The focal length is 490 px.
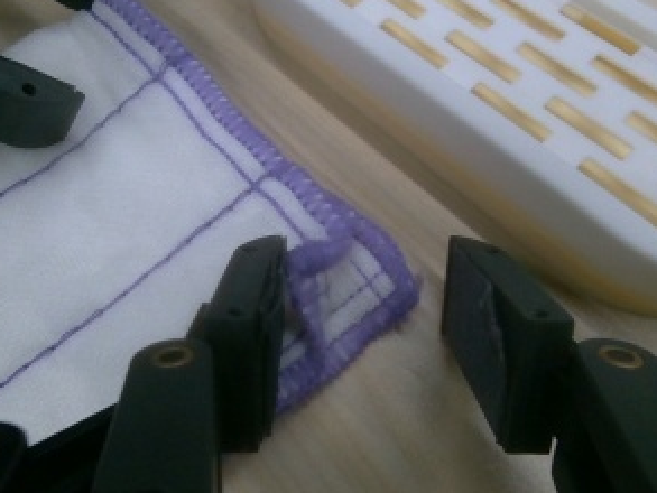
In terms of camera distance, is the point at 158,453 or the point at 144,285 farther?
the point at 144,285

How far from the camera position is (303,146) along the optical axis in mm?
134

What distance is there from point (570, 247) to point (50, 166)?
0.130 meters

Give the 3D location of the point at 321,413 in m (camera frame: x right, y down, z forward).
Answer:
(-0.002, 0.037, 0.109)

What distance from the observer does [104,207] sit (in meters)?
0.106

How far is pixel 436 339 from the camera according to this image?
4.46 inches

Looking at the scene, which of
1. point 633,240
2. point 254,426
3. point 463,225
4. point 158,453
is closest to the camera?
point 158,453

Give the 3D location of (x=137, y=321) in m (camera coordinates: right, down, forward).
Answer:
(-0.038, 0.015, 0.095)

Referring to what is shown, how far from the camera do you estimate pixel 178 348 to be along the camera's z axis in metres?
0.068

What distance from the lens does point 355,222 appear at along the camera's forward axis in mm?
122

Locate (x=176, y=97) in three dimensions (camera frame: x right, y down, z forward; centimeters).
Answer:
(-4.2, -4.1, 13.2)

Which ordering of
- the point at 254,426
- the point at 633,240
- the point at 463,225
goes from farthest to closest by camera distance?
the point at 463,225, the point at 633,240, the point at 254,426

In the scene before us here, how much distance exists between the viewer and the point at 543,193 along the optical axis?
4.02 inches

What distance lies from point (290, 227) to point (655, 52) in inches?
4.04

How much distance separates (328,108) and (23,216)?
0.081 metres

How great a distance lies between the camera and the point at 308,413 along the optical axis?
0.359ft

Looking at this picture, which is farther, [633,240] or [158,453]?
[633,240]

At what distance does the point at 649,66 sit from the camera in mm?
121

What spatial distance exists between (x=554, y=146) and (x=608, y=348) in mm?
62

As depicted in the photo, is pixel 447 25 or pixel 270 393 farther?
pixel 447 25

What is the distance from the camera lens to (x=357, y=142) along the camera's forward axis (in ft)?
0.436

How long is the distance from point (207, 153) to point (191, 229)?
2.2 centimetres

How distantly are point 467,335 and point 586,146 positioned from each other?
0.061 m
